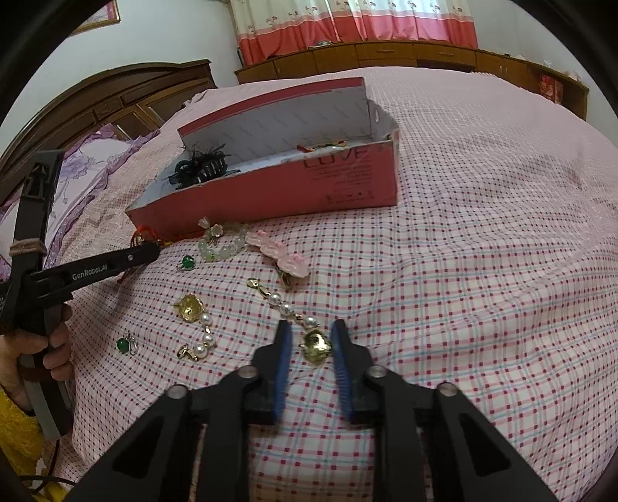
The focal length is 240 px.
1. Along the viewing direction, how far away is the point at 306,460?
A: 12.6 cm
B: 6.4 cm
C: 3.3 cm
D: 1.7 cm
B
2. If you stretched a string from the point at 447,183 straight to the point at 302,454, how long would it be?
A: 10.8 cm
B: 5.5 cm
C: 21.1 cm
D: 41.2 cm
C
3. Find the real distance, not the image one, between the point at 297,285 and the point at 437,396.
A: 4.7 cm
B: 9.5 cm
B
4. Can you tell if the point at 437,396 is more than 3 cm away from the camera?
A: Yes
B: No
A
